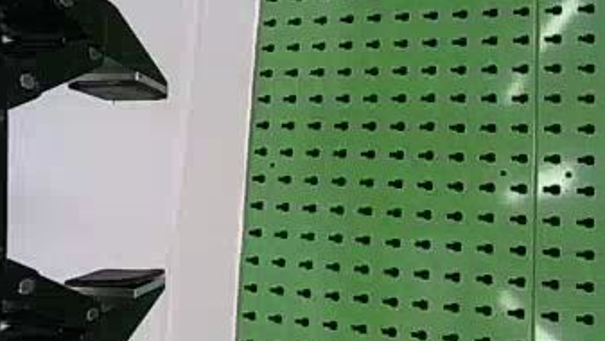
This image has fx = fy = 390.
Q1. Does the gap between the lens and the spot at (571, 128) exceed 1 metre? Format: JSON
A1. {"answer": false}

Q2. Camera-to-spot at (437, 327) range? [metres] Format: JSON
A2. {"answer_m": 0.610}

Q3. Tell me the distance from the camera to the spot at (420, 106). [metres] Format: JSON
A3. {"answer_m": 0.661}

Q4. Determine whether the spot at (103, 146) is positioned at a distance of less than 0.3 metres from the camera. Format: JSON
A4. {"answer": false}

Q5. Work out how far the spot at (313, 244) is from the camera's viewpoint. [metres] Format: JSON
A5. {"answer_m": 0.683}

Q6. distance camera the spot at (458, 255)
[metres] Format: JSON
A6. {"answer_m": 0.615}

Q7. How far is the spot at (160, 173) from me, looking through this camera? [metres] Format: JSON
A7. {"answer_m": 0.499}

